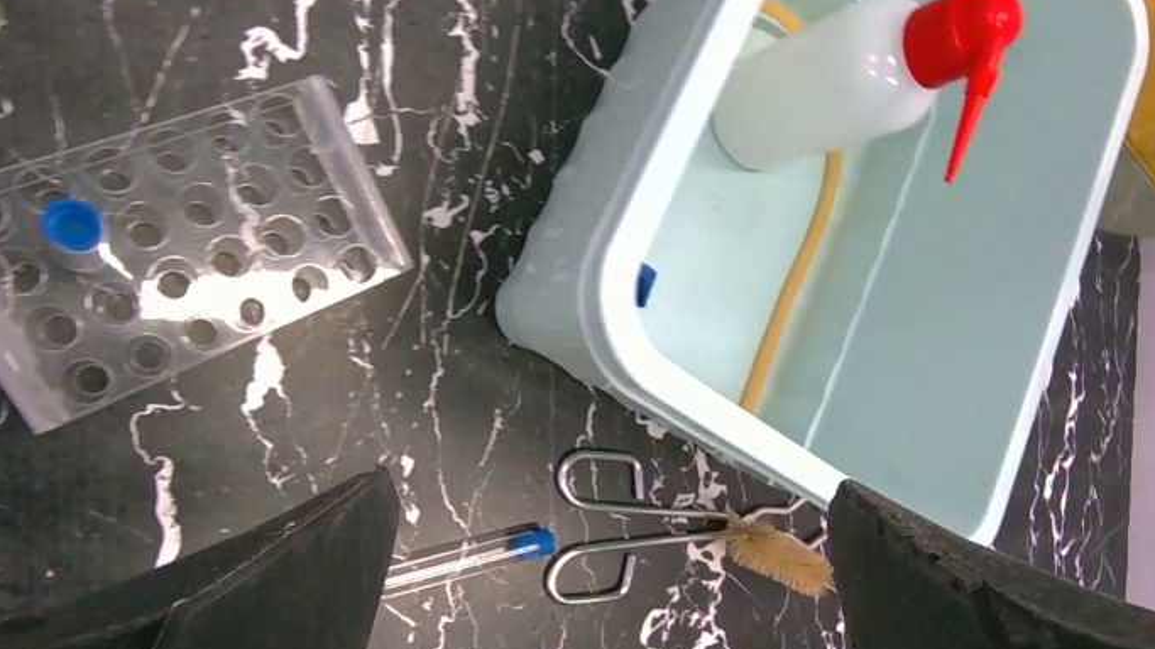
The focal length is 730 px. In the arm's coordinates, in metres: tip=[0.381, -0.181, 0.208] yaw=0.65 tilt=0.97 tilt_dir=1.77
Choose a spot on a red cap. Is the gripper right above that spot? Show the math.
Red cap: pixel (961, 31)
Going straight down, the gripper lands at: (370, 424)
Offset right in the picture ≈ 0.187 m
Offset up in the picture ≈ 0.154 m
Picture right, in the arm's axes = (cos(yaw), sin(yaw)) = (cos(0.65), sin(0.65)) = (0.796, 0.605)
Picture up, in the arm's axes = (-sin(yaw), cos(yaw)) = (-0.605, 0.796)
Move = offset right × picture right + offset up × picture up = 0.187 × (0.796, 0.605) + 0.154 × (-0.605, 0.796) = (0.056, 0.236) m
New position = tip + move = (0.381, -0.181) + (0.056, 0.236) = (0.437, 0.055) m
Distance to move = √(0.056² + 0.236²) = 0.243 m
Lined up (within 0.02 m)? 0.243 ≥ 0.02, so no
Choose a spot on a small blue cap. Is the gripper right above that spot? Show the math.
Small blue cap: pixel (70, 222)
Going straight down, the gripper lands at: (370, 424)
Offset right in the picture ≈ -0.096 m
Offset up in the picture ≈ 0.060 m
Picture right, in the arm's axes = (cos(yaw), sin(yaw)) = (cos(0.65), sin(0.65)) = (0.796, 0.605)
Picture up, in the arm's axes = (-sin(yaw), cos(yaw)) = (-0.605, 0.796)
Move = offset right × picture right + offset up × picture up = -0.096 × (0.796, 0.605) + 0.060 × (-0.605, 0.796) = (-0.113, -0.010) m
New position = tip + move = (0.381, -0.181) + (-0.113, -0.010) = (0.268, -0.191) m
Distance to move = √((-0.113)² + (-0.010)²) = 0.113 m
Lined up (within 0.02 m)? 0.113 ≥ 0.02, so no
